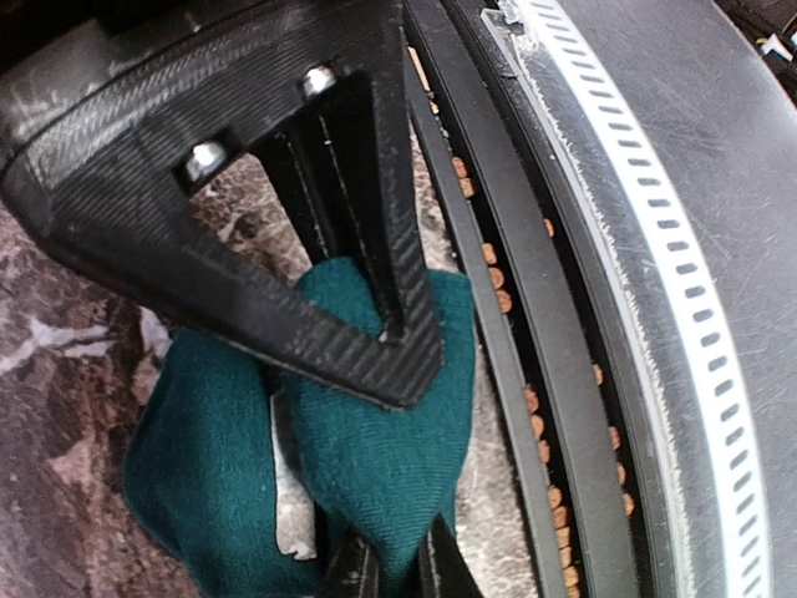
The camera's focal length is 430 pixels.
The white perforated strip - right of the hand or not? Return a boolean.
True
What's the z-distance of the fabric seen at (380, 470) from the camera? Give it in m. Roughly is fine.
0.08 meters or so.
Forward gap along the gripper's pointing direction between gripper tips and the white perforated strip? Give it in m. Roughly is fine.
It's 0.07 meters.
